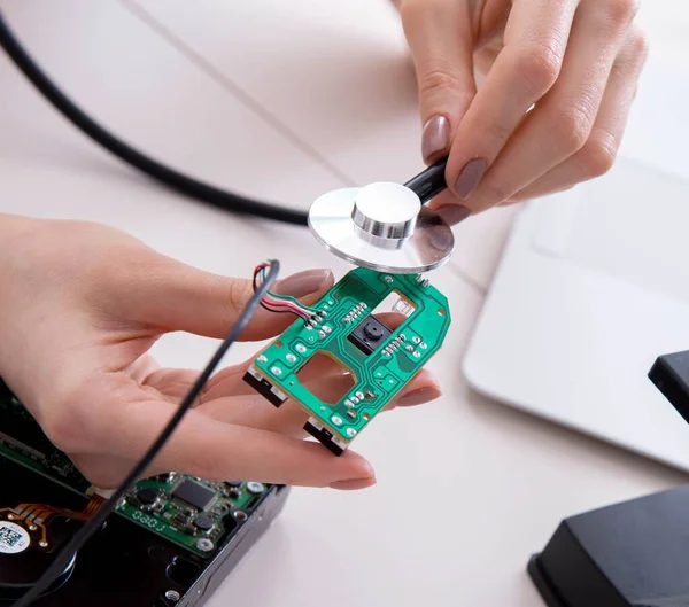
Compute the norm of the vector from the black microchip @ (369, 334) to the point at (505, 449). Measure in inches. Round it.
6 in

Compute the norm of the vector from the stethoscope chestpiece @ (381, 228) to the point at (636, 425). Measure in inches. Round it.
7 in

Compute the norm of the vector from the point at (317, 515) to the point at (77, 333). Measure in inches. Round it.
5 in

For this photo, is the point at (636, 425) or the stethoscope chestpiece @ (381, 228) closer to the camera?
the stethoscope chestpiece @ (381, 228)

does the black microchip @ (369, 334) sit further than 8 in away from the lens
yes

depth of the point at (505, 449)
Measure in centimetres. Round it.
49 cm

